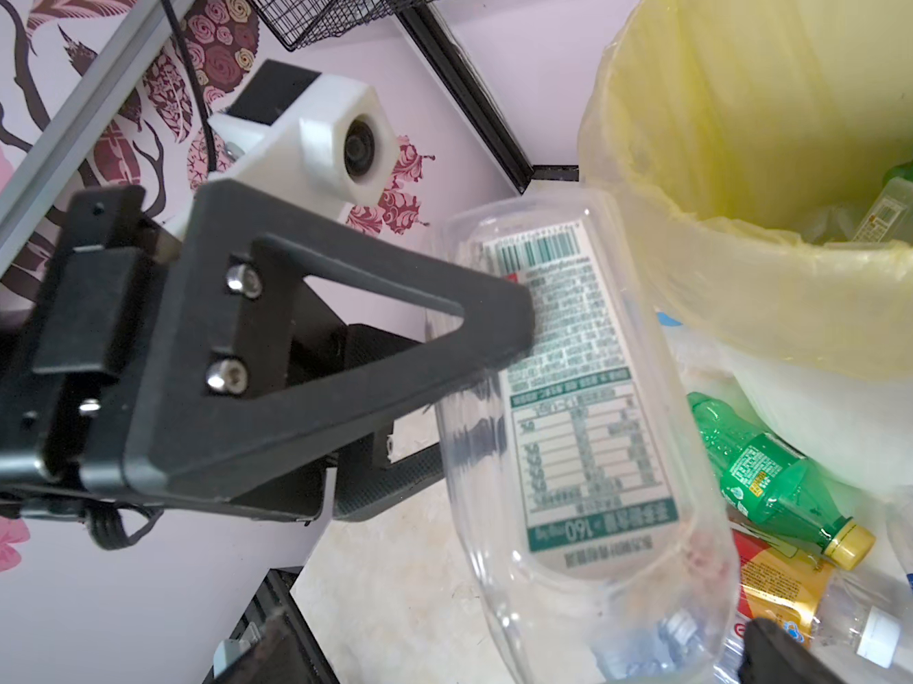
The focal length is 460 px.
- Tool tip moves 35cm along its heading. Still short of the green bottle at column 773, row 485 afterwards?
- No
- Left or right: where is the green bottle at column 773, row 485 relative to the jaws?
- Right
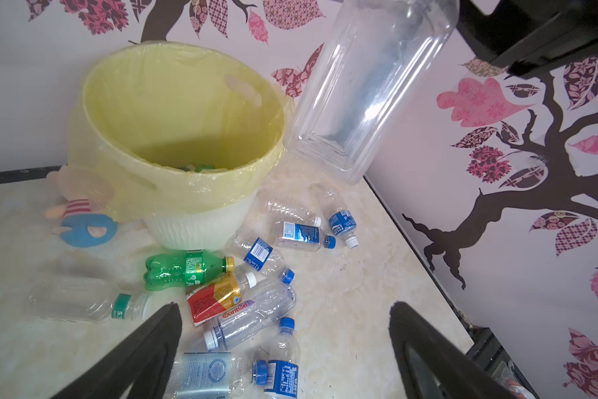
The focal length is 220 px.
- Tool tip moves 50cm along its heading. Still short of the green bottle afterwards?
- No
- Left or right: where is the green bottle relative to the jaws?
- Left
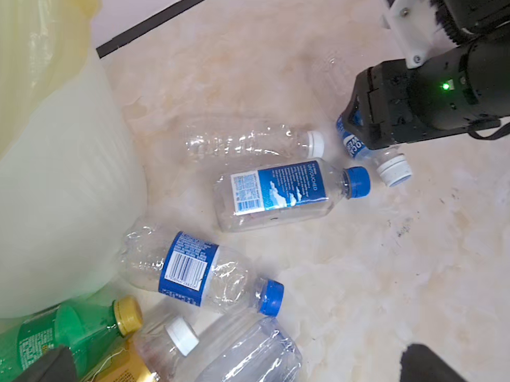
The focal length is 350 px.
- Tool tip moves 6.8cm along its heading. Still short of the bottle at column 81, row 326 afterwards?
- Yes
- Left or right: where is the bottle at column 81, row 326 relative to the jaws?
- Left
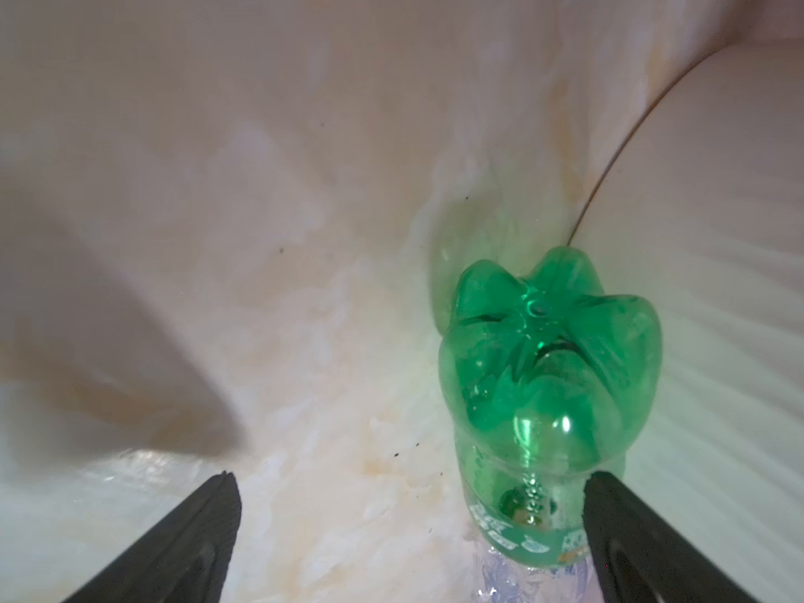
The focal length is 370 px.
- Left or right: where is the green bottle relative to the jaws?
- Right
